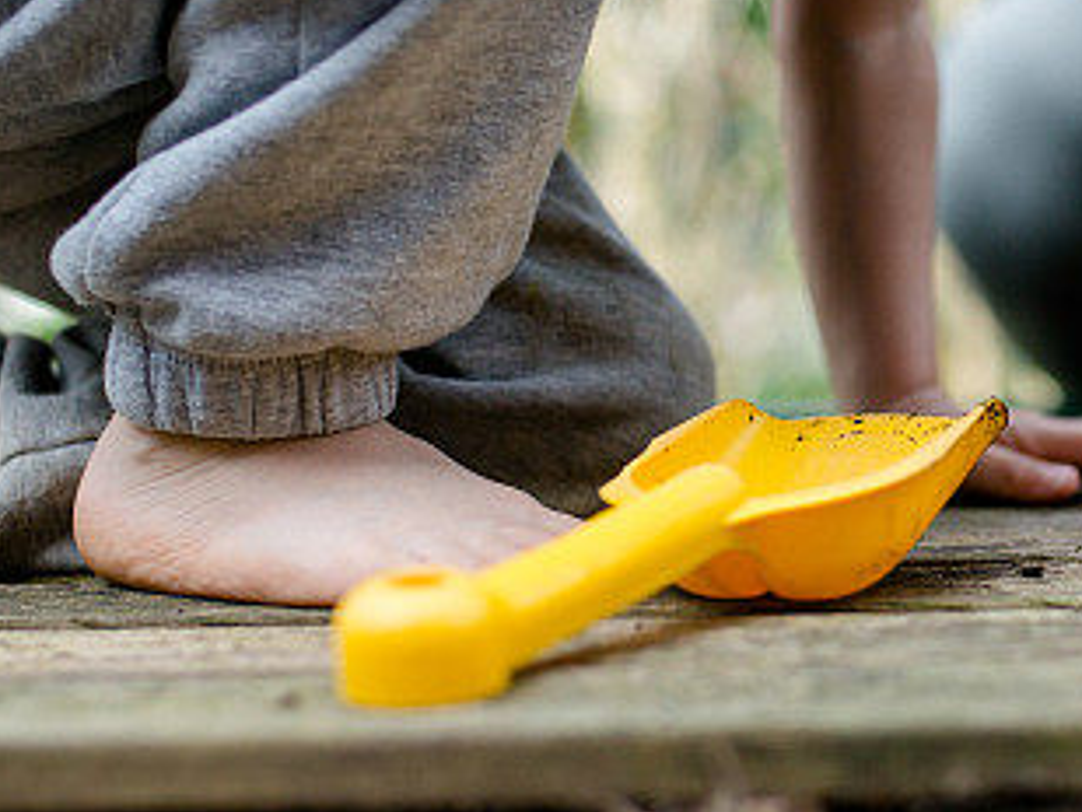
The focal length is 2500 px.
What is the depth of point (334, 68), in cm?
70.8
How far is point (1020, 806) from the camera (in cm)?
58.2
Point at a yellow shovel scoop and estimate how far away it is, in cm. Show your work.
Pixel: (670, 533)
Edges: (334, 659), (999, 428)
Size in pixels = √((999 − 334)² + (659 − 428)²) = 704 px
Actual size ≈ 19.3 cm
Distance from the camera = focal length × actual size / size in pixels = 2500 × 19.3 / 704 = 68.5 cm
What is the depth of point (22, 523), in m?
0.803
